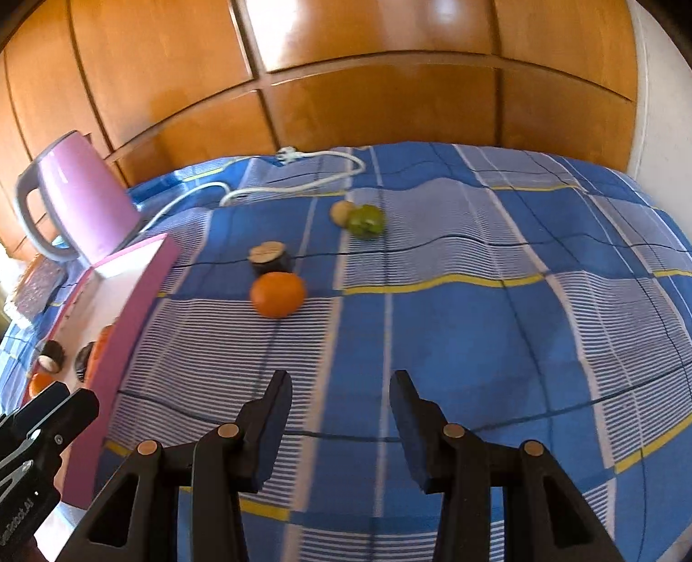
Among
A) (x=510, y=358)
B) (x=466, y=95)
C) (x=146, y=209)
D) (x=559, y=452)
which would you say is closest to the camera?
(x=559, y=452)

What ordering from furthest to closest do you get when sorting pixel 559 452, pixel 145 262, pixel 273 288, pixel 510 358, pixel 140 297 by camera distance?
pixel 145 262, pixel 140 297, pixel 273 288, pixel 510 358, pixel 559 452

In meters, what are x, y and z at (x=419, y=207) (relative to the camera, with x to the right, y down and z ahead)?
(0.074, -0.074, 0.270)

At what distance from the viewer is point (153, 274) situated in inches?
9.41

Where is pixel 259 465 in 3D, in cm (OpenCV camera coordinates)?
(-2.3, 4.9, 6.1)

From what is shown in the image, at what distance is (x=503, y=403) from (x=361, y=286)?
130 mm

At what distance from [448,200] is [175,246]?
30.8 cm

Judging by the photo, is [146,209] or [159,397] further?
[146,209]

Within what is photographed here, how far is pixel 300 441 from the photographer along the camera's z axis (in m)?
0.130

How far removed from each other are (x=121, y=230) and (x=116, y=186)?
0.078 meters

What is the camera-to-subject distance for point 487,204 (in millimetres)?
263

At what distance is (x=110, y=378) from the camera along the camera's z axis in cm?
15.6

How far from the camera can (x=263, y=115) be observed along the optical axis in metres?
0.402

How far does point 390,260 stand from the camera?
0.227 m

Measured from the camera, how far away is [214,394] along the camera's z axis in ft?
0.517

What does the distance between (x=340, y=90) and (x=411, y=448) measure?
18.22 inches

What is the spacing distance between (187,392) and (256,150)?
425 mm

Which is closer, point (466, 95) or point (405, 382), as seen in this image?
point (405, 382)

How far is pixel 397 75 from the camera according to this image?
13.59 inches

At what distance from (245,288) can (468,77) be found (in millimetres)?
451

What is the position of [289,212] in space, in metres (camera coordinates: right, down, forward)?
(-0.062, -0.077, 0.301)

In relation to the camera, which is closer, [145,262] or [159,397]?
[159,397]

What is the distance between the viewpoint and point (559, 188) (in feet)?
0.904
